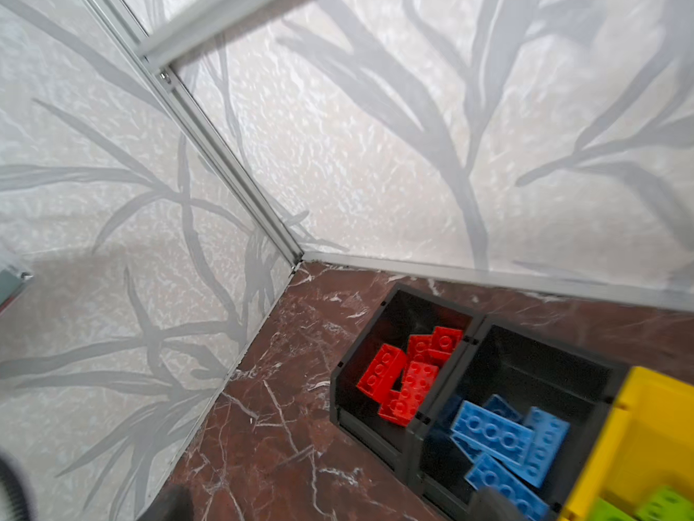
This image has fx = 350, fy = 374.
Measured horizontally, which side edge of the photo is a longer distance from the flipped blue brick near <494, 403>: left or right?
left
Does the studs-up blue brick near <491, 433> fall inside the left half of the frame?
no
